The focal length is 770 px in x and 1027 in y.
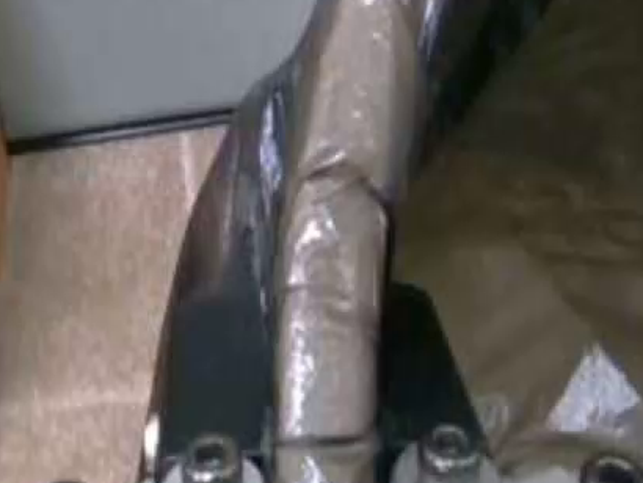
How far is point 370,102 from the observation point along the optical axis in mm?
112

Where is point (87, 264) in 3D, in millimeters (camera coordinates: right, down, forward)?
(-235, 17, 744)

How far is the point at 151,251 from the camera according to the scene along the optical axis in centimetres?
74.7

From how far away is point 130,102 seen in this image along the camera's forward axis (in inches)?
32.61

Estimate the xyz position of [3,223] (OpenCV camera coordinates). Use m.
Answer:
(-0.336, -0.014, 0.775)

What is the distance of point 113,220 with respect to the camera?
2.540 ft

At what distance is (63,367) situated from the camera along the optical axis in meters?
0.677

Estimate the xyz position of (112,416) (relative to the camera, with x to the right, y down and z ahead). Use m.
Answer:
(-0.183, 0.115, 0.650)

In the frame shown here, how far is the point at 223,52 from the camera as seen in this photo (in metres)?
0.804

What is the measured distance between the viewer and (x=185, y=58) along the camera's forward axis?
0.802 m

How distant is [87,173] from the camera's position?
815mm

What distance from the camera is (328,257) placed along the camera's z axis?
107mm
